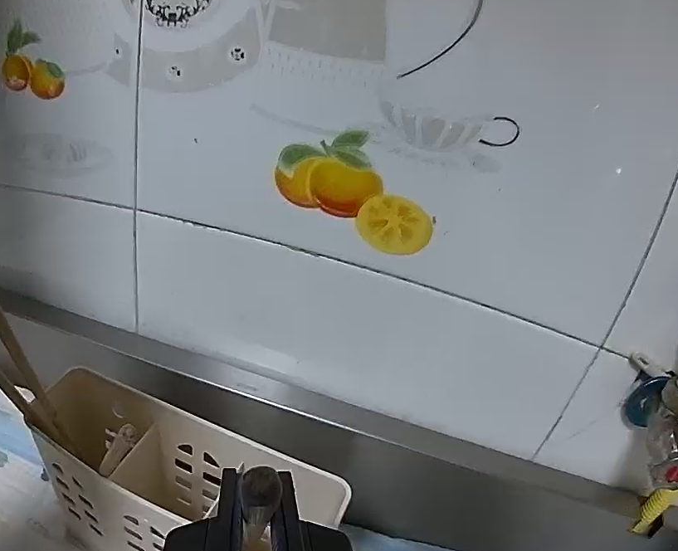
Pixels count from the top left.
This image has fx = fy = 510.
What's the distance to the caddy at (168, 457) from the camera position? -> approximately 30.7 cm
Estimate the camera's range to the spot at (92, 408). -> approximately 31.0 cm
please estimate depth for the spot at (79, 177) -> approximately 33.6 cm
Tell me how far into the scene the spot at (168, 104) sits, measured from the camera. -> approximately 29.9 cm
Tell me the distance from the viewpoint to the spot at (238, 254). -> approximately 33.8 cm
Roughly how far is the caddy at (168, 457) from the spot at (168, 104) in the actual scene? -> approximately 23.1 cm
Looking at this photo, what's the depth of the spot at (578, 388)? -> approximately 32.1 cm
